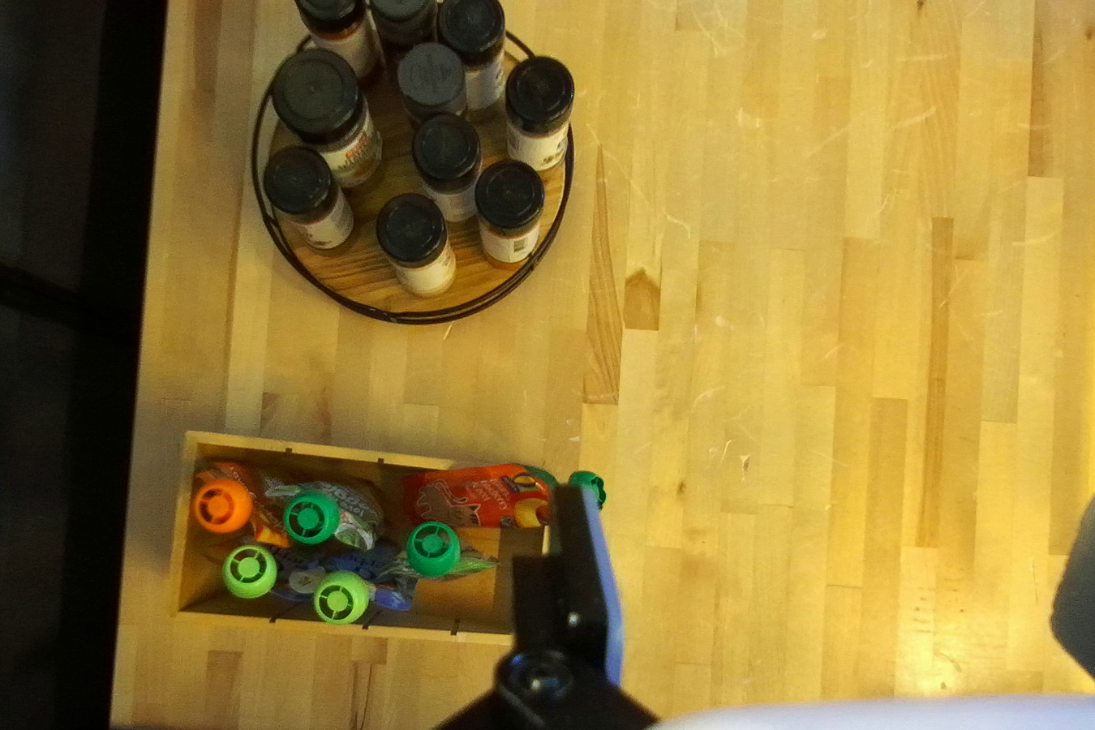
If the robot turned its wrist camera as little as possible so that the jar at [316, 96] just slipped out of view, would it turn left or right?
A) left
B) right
B

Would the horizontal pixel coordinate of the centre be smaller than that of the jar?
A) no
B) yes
A

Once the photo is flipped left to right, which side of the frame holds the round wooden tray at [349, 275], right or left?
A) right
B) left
A

